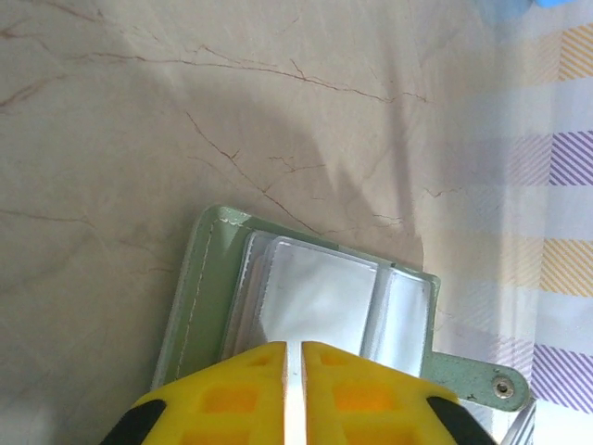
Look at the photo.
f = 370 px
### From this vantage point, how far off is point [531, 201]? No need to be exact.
442 mm

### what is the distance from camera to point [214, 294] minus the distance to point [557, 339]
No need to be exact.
-497 mm

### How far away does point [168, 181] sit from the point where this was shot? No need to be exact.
82 mm

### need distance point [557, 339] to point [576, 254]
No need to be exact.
141 mm

